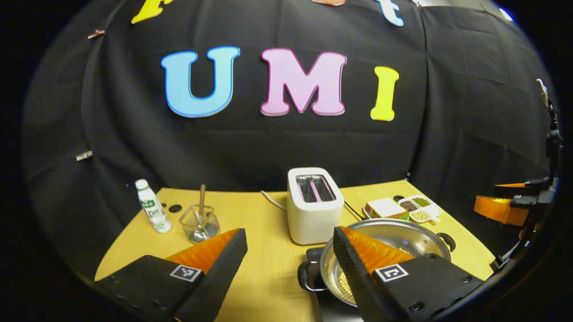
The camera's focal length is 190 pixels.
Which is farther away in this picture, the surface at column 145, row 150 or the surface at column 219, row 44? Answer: The surface at column 145, row 150.
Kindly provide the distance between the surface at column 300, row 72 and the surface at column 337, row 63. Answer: Around 17.9 cm.
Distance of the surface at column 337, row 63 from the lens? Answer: Around 66.8 cm.
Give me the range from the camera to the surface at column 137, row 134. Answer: Around 62.5 cm.
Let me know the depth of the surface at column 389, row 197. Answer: Around 63.2 cm.
